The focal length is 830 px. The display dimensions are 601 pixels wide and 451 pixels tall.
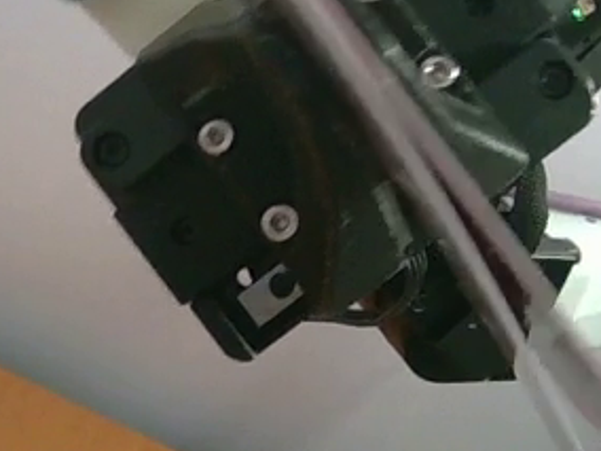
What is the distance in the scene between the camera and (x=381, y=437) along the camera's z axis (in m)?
0.850

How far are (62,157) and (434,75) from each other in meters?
0.634

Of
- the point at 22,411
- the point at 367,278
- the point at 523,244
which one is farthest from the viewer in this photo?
the point at 22,411

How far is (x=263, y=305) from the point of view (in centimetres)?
18.8

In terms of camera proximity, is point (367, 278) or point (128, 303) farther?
point (128, 303)

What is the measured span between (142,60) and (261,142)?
0.096 ft

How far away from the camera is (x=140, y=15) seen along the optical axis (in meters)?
0.184

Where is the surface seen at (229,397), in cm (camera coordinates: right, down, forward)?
(-7.2, 17.3, 83.3)

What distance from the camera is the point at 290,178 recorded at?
16.3cm

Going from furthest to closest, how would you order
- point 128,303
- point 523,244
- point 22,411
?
point 128,303 → point 22,411 → point 523,244

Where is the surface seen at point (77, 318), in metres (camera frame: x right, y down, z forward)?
(-0.217, 0.091, 0.794)

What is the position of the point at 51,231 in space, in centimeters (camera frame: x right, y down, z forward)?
(-23.3, 0.6, 76.5)

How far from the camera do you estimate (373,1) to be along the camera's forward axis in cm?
15.9

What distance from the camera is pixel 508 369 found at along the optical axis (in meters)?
0.294

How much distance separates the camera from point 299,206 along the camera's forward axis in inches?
5.74

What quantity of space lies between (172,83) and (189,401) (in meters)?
0.702

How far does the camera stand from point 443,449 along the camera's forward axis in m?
0.860

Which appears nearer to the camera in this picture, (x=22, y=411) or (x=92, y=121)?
(x=92, y=121)

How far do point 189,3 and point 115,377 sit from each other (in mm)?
681

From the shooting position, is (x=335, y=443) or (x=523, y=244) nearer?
(x=523, y=244)

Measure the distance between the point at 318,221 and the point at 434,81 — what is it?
37 millimetres

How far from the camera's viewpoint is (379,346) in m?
0.818

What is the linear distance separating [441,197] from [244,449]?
0.745m
